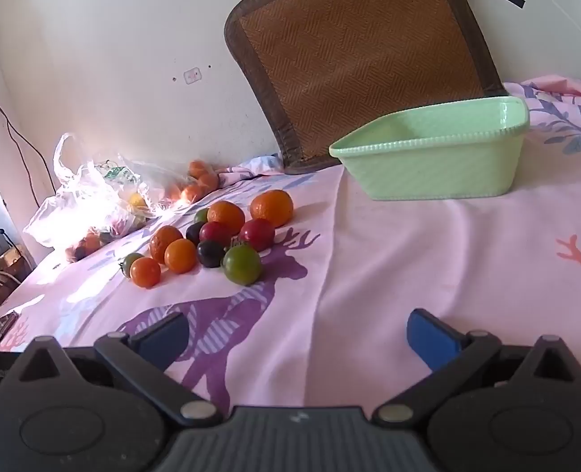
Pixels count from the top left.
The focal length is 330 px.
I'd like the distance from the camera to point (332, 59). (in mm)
465 millimetres
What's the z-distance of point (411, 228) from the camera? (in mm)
219 millimetres
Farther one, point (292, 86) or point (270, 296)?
point (292, 86)
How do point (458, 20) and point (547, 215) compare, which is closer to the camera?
point (547, 215)
